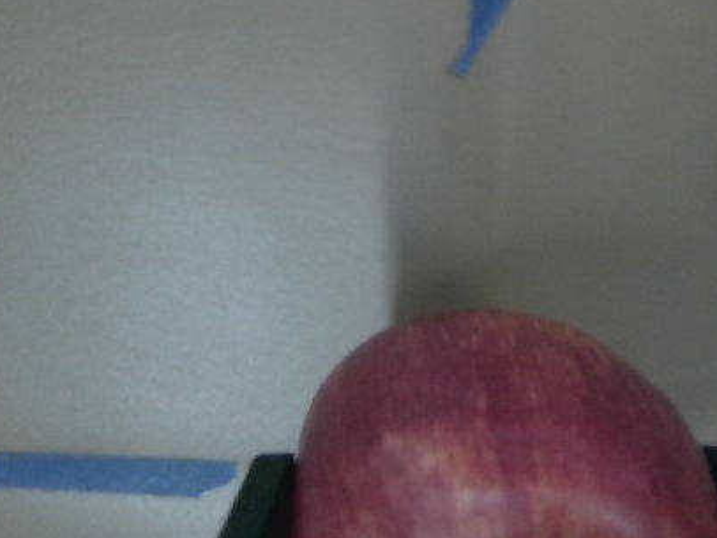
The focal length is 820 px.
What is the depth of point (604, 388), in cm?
14.2
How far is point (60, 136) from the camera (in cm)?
19.0
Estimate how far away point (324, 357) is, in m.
0.195
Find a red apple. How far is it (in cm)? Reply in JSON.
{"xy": [491, 466], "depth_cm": 12.7}
